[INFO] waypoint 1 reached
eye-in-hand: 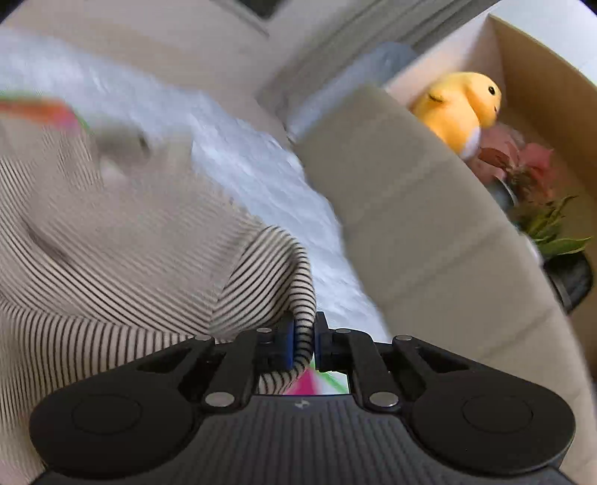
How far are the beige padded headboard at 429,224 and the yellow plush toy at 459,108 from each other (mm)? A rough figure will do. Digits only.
413
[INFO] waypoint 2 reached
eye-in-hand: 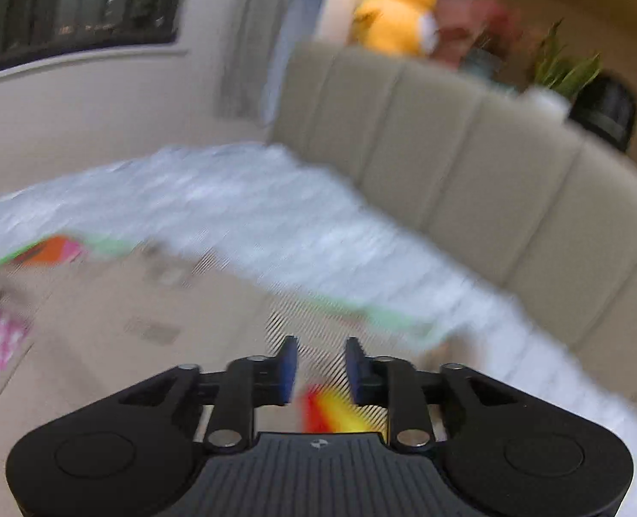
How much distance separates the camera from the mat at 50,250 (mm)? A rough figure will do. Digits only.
333
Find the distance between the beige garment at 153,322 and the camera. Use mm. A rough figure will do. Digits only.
264
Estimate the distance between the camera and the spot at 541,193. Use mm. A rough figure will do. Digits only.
418
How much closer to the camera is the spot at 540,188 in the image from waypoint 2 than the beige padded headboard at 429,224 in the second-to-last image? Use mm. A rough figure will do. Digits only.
96
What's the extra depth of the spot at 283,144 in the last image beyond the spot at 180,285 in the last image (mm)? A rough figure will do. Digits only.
502
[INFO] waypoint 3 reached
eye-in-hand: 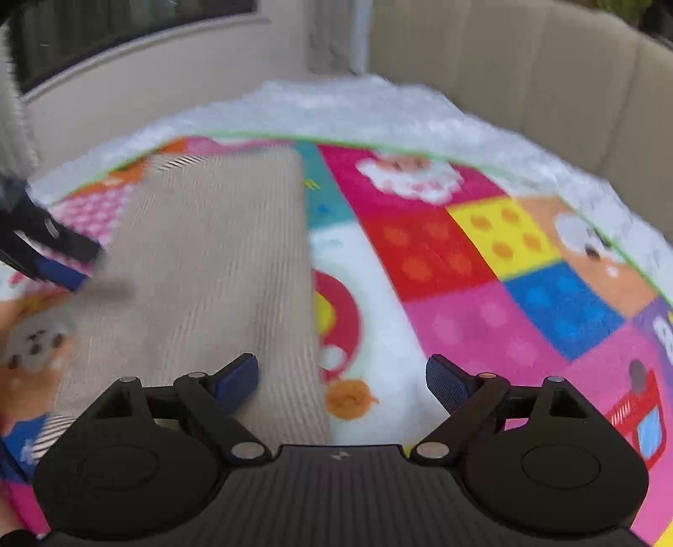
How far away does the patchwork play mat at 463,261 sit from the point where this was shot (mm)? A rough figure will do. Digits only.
254
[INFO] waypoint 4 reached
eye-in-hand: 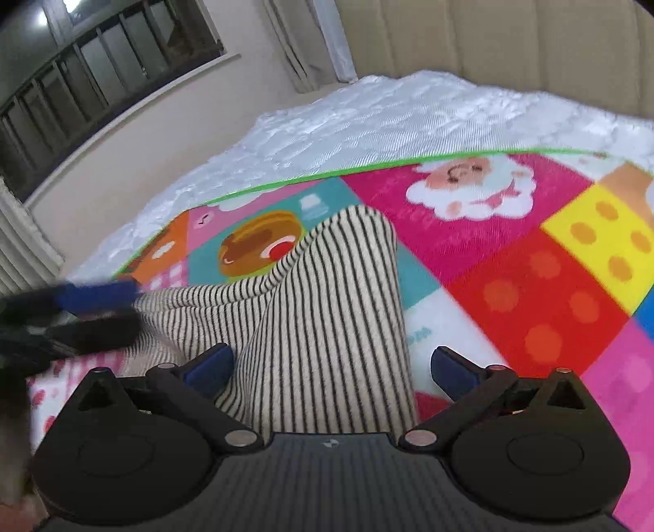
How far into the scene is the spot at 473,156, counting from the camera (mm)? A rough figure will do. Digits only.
270
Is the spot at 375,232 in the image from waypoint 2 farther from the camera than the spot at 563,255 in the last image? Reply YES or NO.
YES
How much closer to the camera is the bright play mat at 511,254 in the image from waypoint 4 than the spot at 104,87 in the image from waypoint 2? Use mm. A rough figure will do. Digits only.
858
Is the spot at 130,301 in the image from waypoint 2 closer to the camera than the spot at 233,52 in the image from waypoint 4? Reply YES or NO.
YES
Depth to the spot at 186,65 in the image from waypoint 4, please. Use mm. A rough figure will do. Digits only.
1094
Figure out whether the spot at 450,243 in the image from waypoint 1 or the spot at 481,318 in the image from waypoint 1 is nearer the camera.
spot at 481,318 in the image from waypoint 1
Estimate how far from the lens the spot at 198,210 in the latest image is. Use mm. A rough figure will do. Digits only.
386
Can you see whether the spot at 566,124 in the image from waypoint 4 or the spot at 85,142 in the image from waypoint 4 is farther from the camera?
spot at 85,142 in the image from waypoint 4
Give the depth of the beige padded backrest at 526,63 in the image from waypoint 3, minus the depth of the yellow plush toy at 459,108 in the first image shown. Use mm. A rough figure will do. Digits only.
-204
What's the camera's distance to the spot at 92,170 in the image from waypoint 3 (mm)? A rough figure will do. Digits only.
422
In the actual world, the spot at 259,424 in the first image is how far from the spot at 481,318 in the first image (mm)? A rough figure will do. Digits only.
506
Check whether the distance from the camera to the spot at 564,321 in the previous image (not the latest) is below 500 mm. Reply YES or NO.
YES
